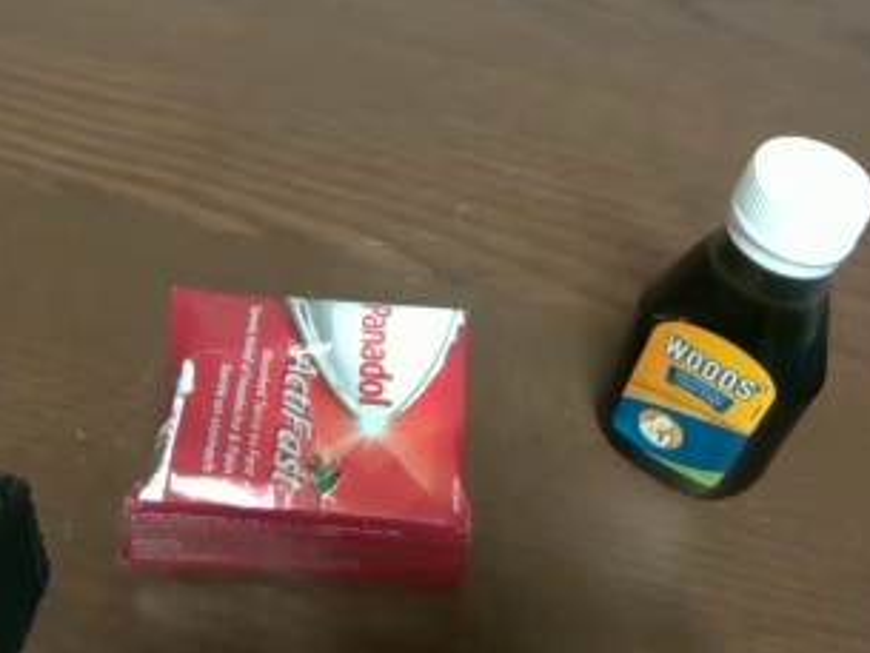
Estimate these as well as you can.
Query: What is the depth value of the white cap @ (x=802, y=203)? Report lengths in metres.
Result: Roughly 0.214 metres.
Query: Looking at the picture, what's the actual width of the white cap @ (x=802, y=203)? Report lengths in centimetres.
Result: Roughly 3.0 centimetres.
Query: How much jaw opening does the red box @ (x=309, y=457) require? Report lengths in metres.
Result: Roughly 0.077 metres.
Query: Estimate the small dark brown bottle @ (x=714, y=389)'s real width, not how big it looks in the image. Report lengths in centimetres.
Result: Roughly 4.7 centimetres.
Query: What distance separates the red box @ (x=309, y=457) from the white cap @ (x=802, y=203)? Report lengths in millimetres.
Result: Roughly 135 millimetres.
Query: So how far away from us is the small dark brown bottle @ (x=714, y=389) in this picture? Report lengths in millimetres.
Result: Roughly 248 millimetres.
